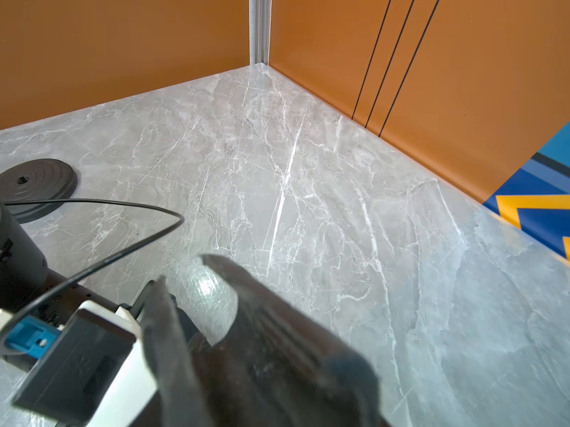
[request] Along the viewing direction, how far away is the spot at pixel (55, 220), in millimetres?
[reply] about 289mm
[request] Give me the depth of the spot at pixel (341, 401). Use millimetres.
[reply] about 66mm
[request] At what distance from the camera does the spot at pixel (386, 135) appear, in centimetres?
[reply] about 49.8cm
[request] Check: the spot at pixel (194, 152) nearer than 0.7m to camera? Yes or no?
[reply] yes
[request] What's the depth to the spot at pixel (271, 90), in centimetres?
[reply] about 55.2cm
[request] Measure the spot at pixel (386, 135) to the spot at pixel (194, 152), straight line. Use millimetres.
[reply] about 373mm
